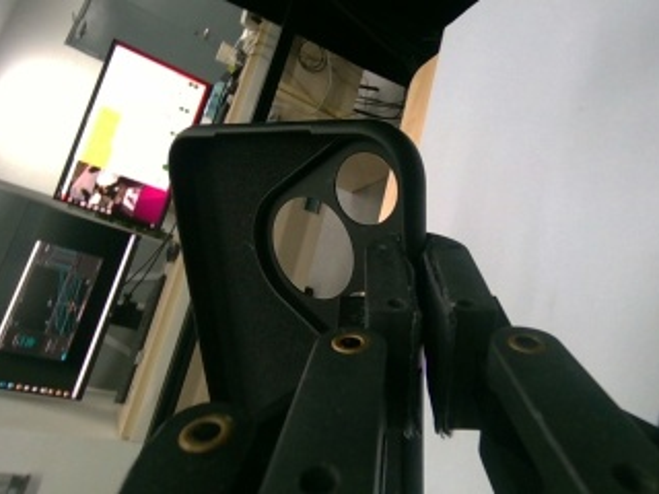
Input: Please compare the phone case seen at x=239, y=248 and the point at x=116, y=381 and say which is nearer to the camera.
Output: the phone case seen at x=239, y=248
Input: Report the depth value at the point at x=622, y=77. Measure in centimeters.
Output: 29.6 centimeters
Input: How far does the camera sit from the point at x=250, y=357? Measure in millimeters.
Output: 165 millimeters
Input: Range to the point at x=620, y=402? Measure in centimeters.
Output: 23.2 centimeters
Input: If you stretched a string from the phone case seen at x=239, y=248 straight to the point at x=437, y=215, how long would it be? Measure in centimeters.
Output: 33.0 centimeters
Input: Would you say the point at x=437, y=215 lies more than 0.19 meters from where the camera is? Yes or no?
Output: yes
